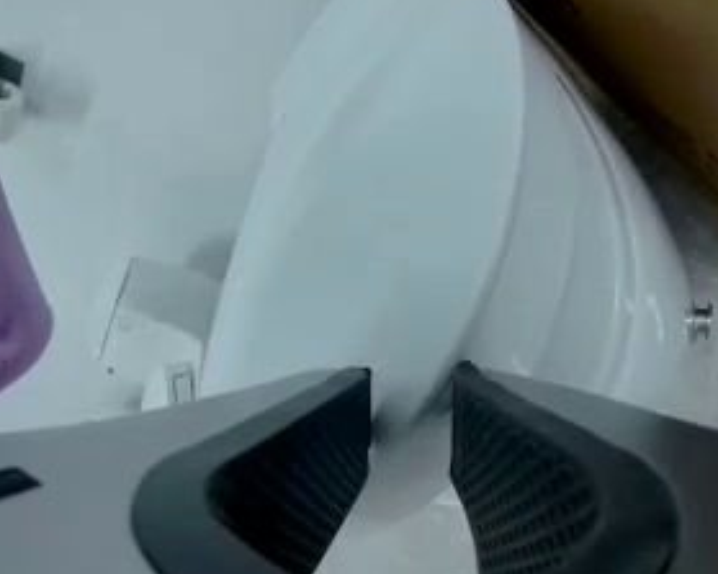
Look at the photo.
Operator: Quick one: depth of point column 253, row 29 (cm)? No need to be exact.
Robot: Roughly 70cm.
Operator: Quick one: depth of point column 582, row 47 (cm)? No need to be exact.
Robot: Roughly 36cm.
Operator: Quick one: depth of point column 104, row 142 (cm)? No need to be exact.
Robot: Roughly 87cm.
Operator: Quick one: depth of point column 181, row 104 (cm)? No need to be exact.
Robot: Roughly 82cm.
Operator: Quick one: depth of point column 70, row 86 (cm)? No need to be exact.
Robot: Roughly 73cm.
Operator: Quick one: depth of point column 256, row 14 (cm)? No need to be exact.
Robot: Roughly 67cm.
